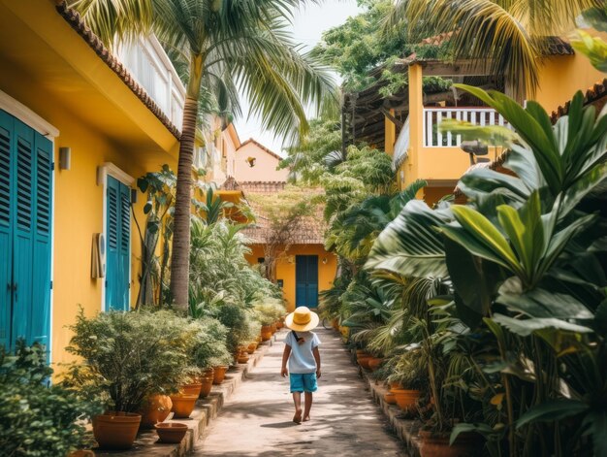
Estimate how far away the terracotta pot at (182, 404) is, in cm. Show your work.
Endpoints: (170, 397), (197, 397)
Actual size ≈ 31.8 cm
Size in the image = 197 − 170 = 27 px
Focal length ≈ 850 px
Depth = focal length × actual size / size in the image = 850 × 31.8 / 27 = 1001.1 cm
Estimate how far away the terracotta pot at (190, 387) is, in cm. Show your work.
Endpoints: (179, 390), (200, 390)
Actual size ≈ 26.7 cm
Size in the image = 200 − 179 = 21 px
Depth = focal length × actual size / size in the image = 850 × 26.7 / 21 = 1080.7 cm
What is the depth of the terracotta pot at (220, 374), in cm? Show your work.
Endpoints: (219, 365), (219, 384)
Actual size ≈ 31.1 cm
Size in the image = 384 − 365 = 19 px
Depth = focal length × actual size / size in the image = 850 × 31.1 / 19 = 1391.3 cm
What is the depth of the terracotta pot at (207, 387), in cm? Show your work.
Endpoints: (207, 376), (204, 398)
Actual size ≈ 30.3 cm
Size in the image = √((207 − 204)² + (398 − 376)²) = 22 px
Depth = focal length × actual size / size in the image = 850 × 30.3 / 22 = 1170.7 cm
